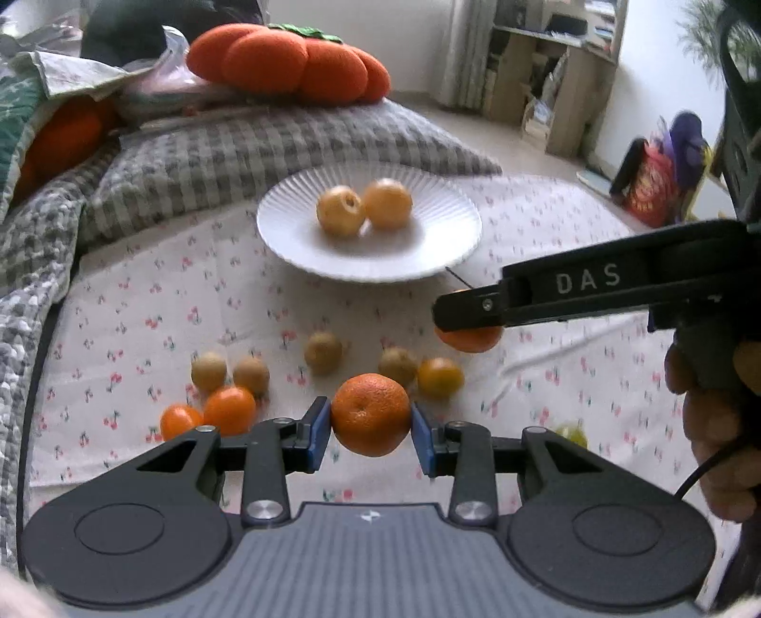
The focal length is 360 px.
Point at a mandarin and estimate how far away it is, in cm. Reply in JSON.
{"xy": [370, 414], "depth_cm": 12.7}
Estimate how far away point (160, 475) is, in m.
0.066
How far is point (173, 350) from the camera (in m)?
0.258
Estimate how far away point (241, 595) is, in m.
0.040
